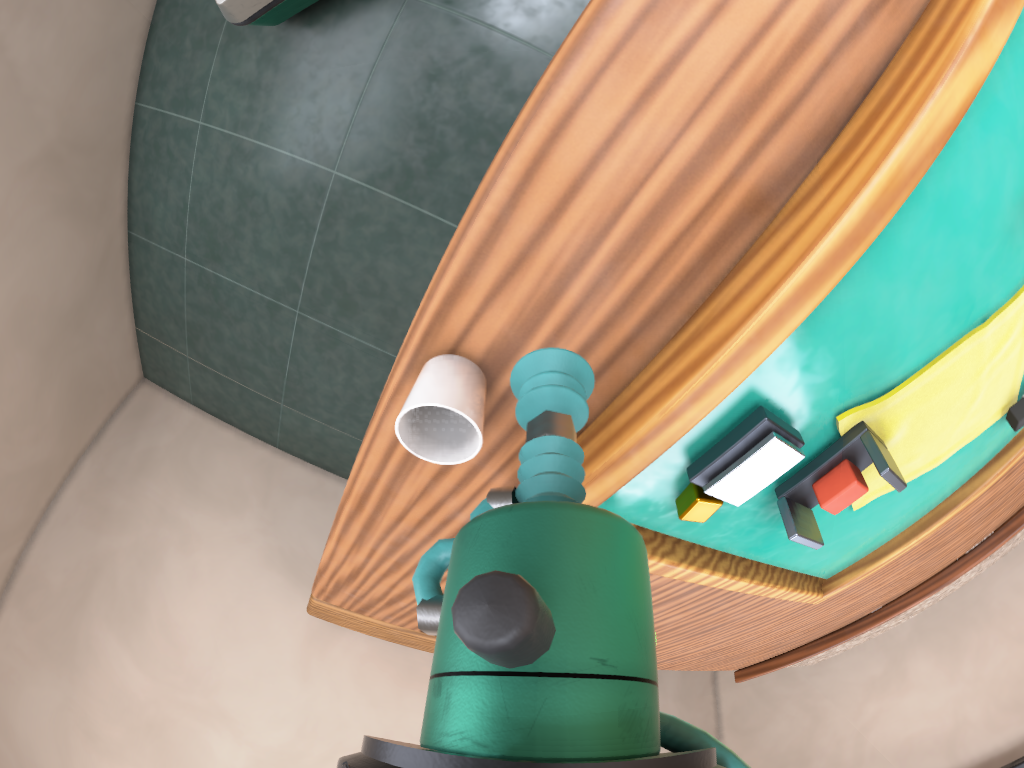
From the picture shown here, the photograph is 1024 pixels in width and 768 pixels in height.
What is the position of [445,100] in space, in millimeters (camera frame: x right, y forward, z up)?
(-141, 752, 600)

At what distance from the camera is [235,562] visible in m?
1.193

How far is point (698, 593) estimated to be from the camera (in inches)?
21.32

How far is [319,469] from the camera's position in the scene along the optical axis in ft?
5.345

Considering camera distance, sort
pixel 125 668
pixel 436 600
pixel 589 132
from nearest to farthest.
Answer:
pixel 436 600, pixel 589 132, pixel 125 668

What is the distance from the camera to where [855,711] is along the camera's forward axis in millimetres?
978

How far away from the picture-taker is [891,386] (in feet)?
0.773

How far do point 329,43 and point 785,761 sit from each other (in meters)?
3.028

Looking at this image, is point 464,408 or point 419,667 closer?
point 464,408

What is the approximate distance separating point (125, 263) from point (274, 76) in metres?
0.908

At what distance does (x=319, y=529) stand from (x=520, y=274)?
155.9 cm

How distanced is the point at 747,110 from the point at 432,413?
28.0cm

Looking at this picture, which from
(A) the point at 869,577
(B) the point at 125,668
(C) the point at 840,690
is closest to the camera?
(A) the point at 869,577

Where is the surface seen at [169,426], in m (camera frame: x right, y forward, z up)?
(-1.418, 1.348, -0.176)

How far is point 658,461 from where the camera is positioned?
302mm

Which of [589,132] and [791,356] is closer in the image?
[589,132]

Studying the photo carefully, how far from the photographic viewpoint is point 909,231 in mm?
162

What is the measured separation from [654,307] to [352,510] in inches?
14.97

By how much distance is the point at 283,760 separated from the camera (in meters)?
0.813

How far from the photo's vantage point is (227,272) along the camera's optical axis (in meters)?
1.050

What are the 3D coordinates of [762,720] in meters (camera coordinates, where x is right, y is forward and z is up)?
(1.232, 1.355, -1.655)

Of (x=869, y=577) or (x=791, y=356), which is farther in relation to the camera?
(x=869, y=577)

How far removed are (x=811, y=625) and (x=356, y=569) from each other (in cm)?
101.7
